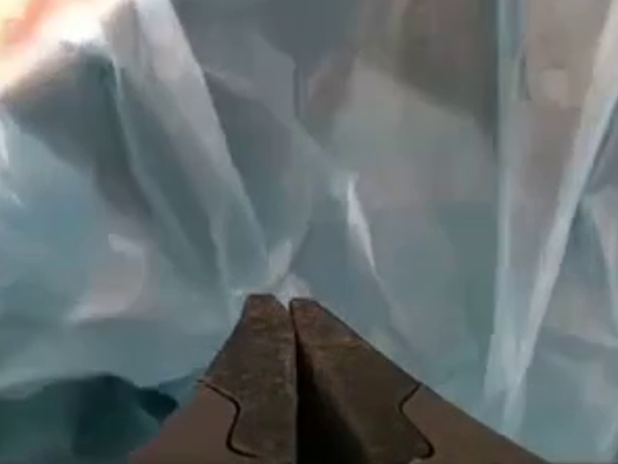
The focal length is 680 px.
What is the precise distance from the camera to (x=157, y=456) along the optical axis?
58 millimetres

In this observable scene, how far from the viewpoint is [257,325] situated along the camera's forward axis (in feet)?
0.308

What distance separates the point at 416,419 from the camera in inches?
2.72

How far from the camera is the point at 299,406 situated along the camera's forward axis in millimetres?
85

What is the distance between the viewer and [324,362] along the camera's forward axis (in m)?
0.083

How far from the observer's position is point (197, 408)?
68 millimetres
